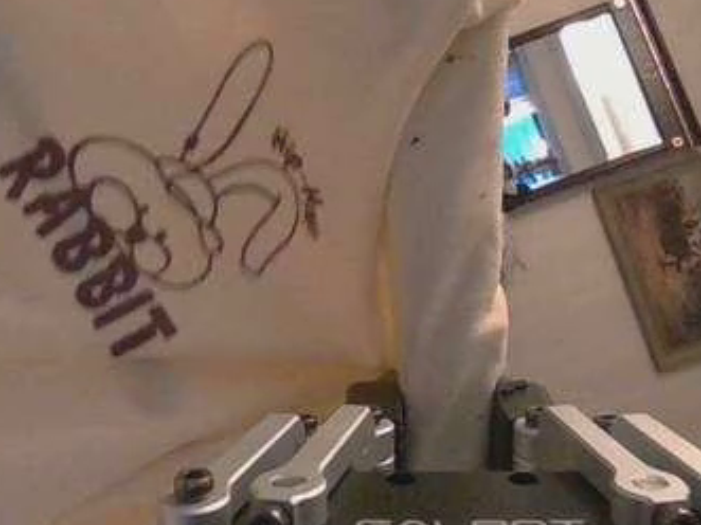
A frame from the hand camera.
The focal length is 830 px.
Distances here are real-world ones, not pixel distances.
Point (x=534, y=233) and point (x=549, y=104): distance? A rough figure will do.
57 cm.
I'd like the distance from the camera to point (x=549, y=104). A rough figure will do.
353 cm.
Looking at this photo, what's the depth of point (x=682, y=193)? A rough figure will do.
344 cm.
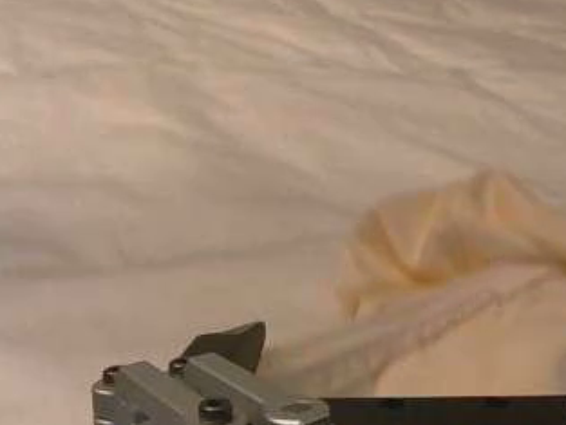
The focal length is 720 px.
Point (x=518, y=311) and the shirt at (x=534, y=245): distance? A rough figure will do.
3 cm.
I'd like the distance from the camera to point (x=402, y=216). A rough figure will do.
32 cm.
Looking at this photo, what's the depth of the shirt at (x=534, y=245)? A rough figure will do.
27 cm.
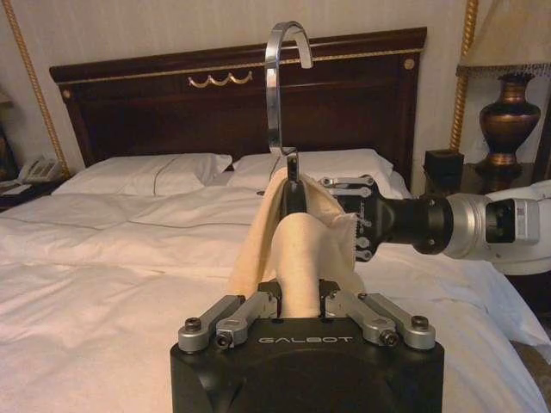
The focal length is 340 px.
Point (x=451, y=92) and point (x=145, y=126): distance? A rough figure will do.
162 cm.
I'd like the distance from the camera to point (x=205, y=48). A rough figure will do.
175 cm.
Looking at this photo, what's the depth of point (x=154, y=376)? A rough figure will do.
63 cm.
